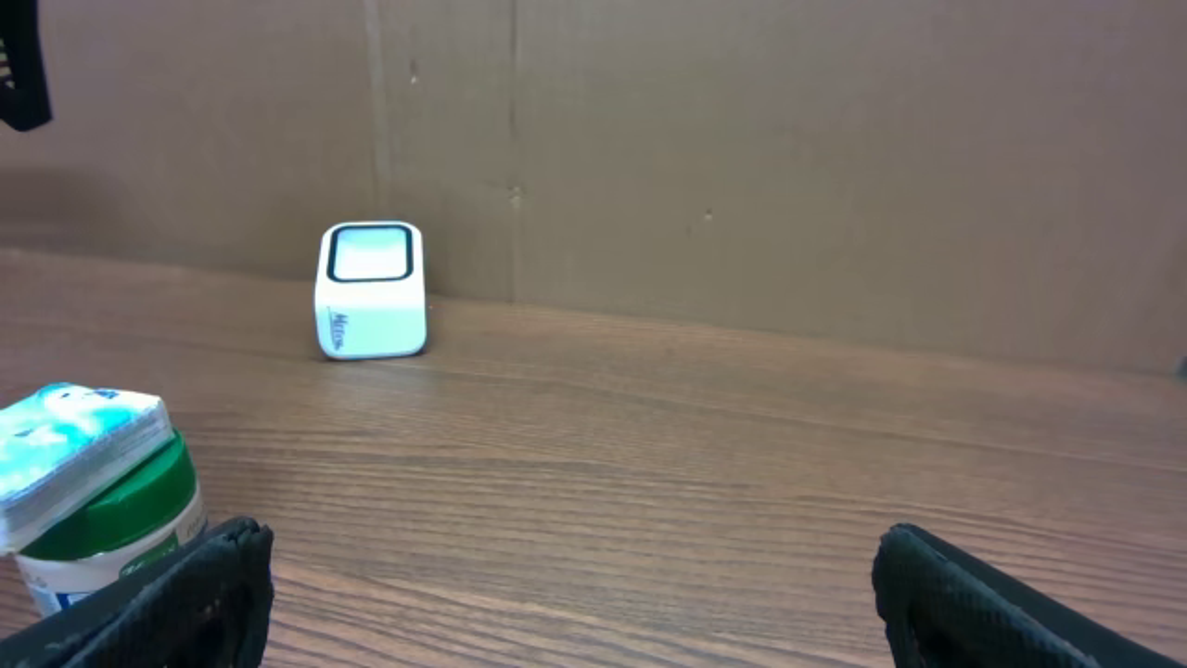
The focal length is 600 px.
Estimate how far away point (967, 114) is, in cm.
51.0
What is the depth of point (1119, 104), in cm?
48.8
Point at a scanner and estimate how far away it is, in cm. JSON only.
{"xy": [373, 290], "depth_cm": 50.8}
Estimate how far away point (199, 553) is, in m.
0.079
